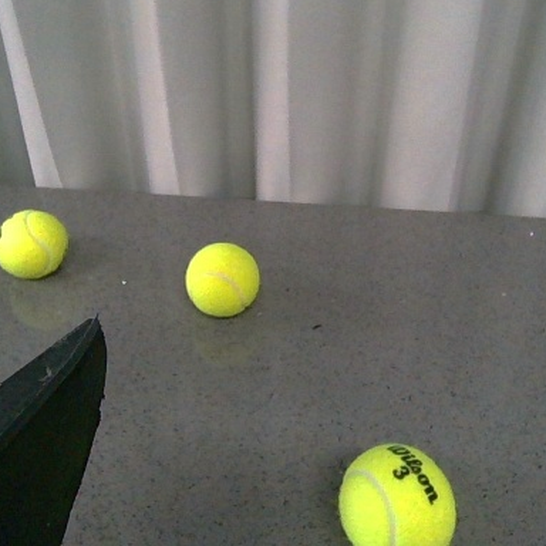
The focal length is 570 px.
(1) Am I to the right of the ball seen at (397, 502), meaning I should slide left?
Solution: nope
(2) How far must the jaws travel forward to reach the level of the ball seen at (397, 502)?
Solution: roughly 112 millimetres
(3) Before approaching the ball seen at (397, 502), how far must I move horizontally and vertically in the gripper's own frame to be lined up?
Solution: right: 52 millimetres / down: 223 millimetres
